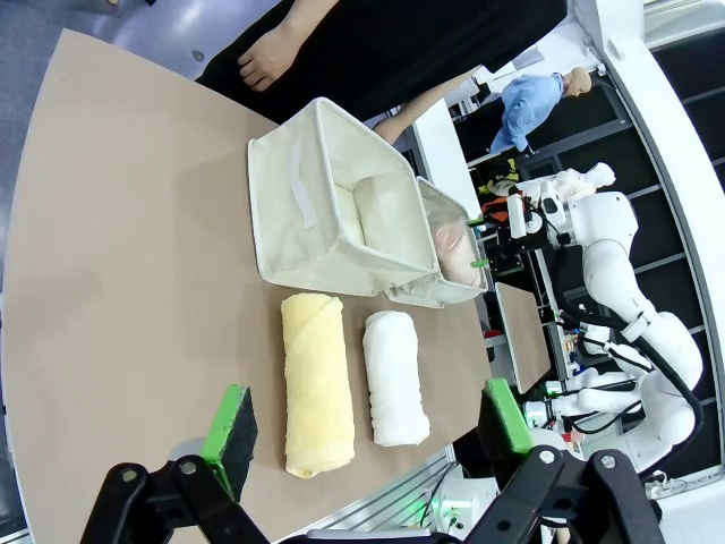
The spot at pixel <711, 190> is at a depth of 279.5 cm.
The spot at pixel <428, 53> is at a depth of 64.6 cm.
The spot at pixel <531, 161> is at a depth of 404.7 cm.
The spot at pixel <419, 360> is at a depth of 80.9 cm.
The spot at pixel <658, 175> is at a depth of 324.4 cm.
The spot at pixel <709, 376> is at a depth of 291.0 cm.
